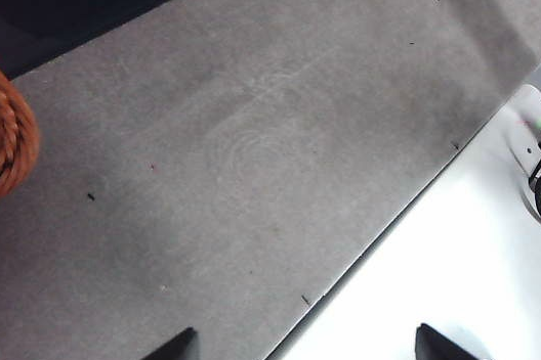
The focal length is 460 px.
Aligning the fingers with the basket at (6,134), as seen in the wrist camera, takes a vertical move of 3.5 cm up.
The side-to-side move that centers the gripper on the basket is 14.5 cm to the left.
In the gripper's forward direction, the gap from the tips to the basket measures 11.9 cm.
